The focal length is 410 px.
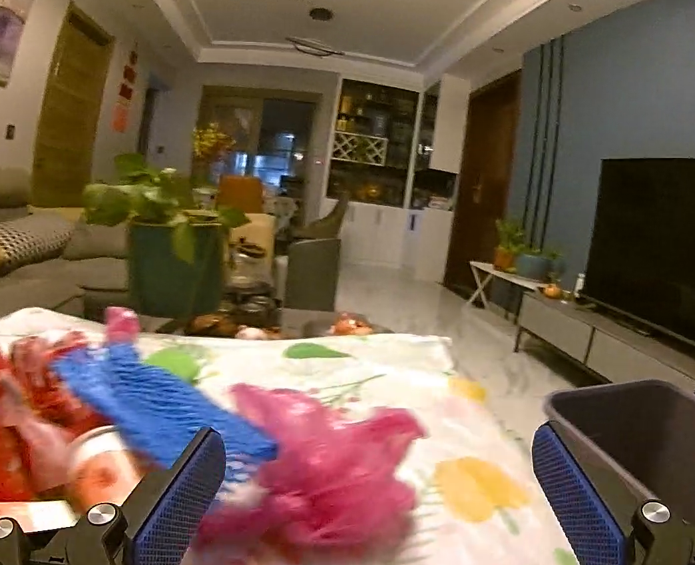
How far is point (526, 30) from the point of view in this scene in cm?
261.0

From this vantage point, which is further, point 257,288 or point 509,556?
point 257,288

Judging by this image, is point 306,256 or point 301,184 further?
point 301,184

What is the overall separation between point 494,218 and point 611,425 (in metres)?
3.490

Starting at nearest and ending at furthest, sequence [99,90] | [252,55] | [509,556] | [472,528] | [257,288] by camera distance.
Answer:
1. [509,556]
2. [472,528]
3. [257,288]
4. [99,90]
5. [252,55]

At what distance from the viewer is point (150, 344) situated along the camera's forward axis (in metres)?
0.484

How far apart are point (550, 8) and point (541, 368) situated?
2514 millimetres

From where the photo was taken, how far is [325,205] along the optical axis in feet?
16.227

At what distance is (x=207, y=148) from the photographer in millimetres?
3485

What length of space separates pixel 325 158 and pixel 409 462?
4894 mm

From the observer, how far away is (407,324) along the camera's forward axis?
2.745 metres

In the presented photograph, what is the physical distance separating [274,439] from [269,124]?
199.86 inches

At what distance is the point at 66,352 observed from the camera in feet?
0.819

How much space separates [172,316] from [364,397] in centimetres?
39.2

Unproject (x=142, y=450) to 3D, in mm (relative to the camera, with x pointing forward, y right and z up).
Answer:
(182, -111, -85)

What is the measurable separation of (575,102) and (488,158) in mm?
1452

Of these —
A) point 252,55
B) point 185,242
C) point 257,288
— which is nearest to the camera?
point 185,242

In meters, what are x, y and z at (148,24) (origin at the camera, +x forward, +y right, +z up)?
(3.013, -1.965, 2.537)

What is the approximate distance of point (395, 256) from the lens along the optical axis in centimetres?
505.7

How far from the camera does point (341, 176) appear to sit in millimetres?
4942

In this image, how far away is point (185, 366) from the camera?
40.4cm

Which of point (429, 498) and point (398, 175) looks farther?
point (398, 175)

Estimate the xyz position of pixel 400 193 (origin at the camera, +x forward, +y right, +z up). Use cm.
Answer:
(502.5, 65.3, 113.0)
